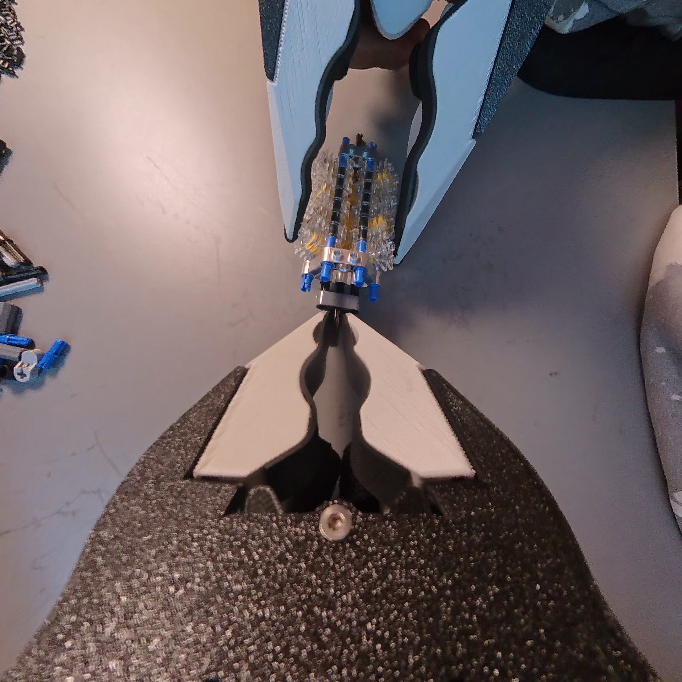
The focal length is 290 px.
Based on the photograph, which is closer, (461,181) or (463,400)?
(463,400)

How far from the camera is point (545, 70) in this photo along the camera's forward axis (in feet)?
0.683

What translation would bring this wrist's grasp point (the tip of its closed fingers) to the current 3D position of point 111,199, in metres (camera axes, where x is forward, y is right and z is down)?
(0.017, -0.136, -0.069)

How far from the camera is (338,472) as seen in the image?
0.154 meters

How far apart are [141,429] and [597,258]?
300mm

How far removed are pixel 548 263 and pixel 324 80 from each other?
0.566ft

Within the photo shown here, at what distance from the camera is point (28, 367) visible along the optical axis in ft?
0.468

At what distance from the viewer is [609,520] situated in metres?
0.162

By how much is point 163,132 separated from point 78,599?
23.0cm

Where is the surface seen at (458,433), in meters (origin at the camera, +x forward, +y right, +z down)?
(0.074, 0.030, 0.024)

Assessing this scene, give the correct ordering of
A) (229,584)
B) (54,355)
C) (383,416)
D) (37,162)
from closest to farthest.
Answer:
(229,584), (383,416), (54,355), (37,162)

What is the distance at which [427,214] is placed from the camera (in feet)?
0.470

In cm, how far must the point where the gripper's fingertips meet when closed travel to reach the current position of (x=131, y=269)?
12.3

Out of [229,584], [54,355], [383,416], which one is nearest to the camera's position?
[229,584]

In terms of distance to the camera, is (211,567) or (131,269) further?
(131,269)

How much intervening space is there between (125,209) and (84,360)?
9.0 centimetres

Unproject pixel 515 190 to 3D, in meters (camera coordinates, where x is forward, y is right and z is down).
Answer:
(0.199, 0.121, -0.105)

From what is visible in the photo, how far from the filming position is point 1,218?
0.161 m

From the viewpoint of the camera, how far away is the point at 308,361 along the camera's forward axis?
0.099 metres

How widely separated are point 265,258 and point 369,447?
0.138 metres

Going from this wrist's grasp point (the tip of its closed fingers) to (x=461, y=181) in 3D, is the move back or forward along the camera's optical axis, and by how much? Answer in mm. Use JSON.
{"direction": "forward", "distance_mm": 44}

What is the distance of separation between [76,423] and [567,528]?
200mm

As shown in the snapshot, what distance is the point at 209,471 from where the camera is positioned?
0.064 metres

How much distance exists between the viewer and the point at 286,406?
8.1 cm

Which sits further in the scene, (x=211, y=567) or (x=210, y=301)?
(x=210, y=301)

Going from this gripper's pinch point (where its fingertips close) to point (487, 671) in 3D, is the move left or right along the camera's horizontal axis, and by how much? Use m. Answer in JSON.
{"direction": "right", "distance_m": 0.019}

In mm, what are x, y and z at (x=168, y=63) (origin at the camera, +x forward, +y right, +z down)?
(190, -115, -185)
